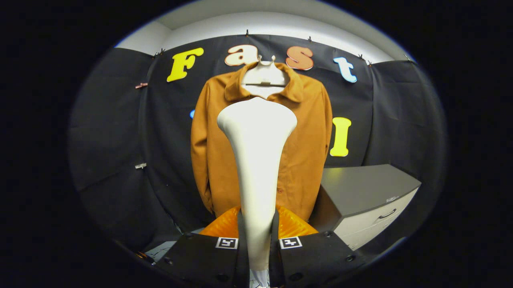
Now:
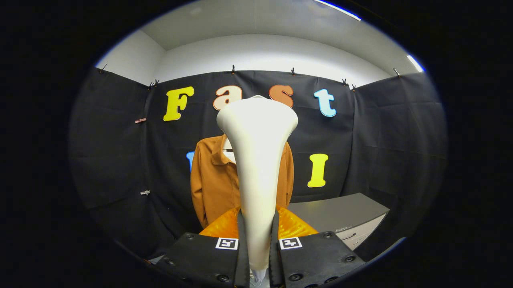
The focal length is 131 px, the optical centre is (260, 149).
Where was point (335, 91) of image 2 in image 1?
[353, 62]
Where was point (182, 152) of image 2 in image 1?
[186, 111]
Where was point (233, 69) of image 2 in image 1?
[247, 32]
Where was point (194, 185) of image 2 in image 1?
[198, 136]
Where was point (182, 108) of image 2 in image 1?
[188, 67]
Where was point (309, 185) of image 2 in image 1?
[332, 153]
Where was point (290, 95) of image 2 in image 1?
[310, 56]
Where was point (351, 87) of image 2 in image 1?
[367, 62]
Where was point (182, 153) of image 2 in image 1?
[185, 112]
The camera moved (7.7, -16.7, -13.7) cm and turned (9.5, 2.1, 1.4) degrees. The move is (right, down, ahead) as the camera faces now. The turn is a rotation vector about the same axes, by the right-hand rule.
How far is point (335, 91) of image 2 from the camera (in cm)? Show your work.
Match in image 1: (353, 62)
Lens distortion: too large to triangulate
Depth ~ 94.8 cm
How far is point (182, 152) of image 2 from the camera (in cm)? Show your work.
Match in image 1: (186, 111)
Lens distortion: too large to triangulate
Depth ~ 86.1 cm
